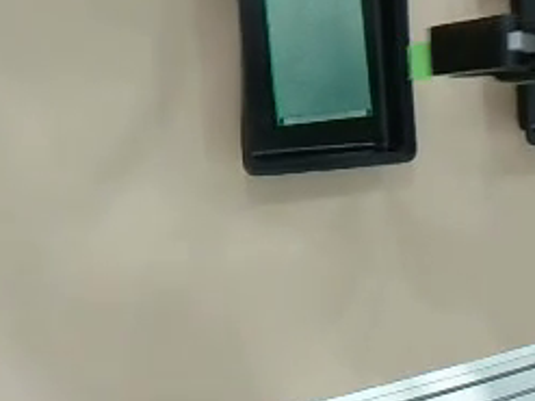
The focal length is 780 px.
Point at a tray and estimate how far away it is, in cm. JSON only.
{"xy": [250, 55], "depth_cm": 57.8}
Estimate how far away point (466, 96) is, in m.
0.654
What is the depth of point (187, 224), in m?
0.571
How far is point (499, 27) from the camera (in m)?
0.398
